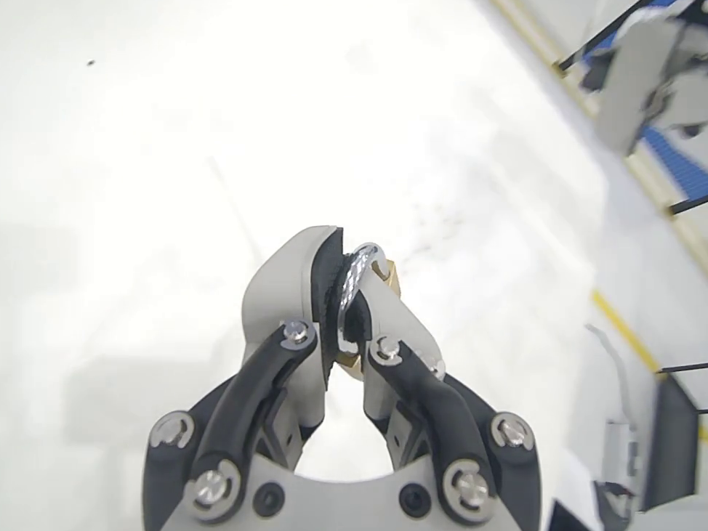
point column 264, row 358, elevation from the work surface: 13.4cm
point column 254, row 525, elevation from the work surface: 15.2cm
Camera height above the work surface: 21.7cm
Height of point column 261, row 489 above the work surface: 14.8cm
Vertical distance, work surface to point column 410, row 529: 16.5cm
